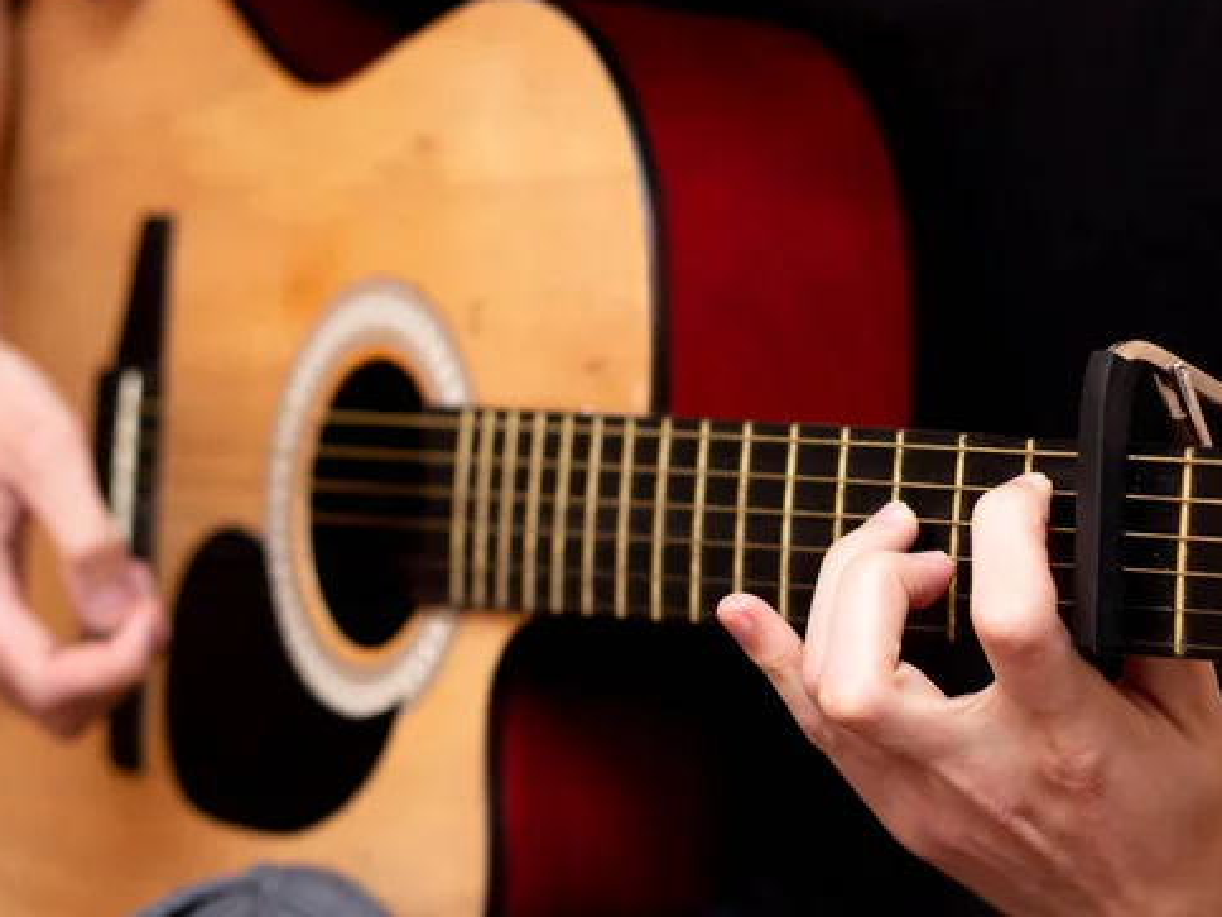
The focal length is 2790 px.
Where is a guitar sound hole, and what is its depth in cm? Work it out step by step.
Location: (372, 503)
Opposite edges: (364, 645), (377, 362)
Apparent span = sqrt((377 - 364)^2 + (645 - 362)^2) = 283 px
Physical span ≈ 9.0 cm
Distance from the camera = focal length * physical span / apparent span = 2790 * 9.0 / 283 = 88.7 cm
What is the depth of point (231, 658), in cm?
94.4
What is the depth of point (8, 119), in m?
1.073
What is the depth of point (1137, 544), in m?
0.655
